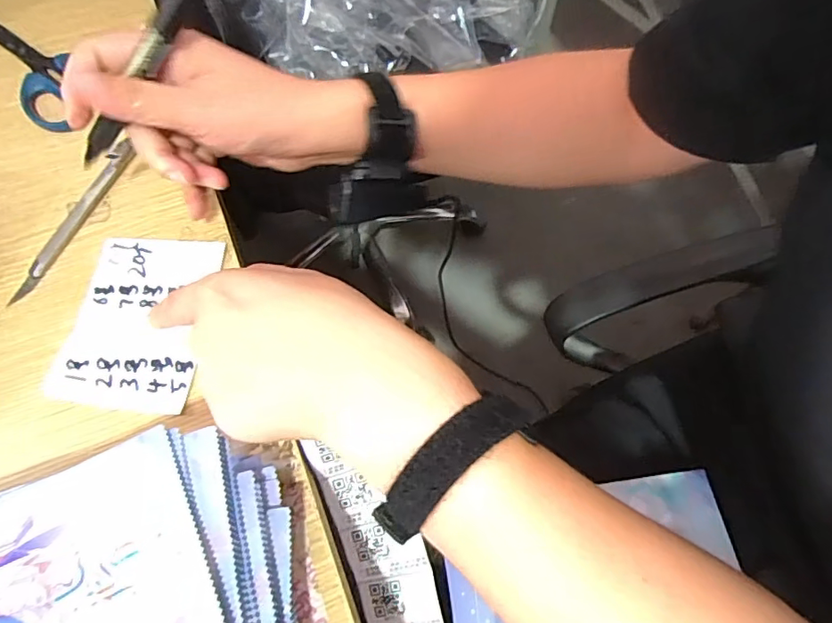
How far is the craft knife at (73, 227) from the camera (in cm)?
37.7
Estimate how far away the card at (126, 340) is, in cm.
34.2
